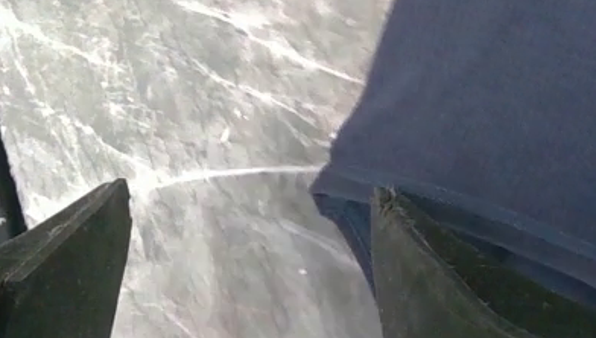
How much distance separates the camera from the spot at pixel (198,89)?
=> 7 inches or so.
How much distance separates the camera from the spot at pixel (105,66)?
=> 8 inches or so.
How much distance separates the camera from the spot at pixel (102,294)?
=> 5 inches or so.
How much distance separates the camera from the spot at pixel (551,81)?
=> 6 inches or so.
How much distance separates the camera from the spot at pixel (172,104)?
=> 7 inches or so.
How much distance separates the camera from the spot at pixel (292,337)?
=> 8 inches or so.
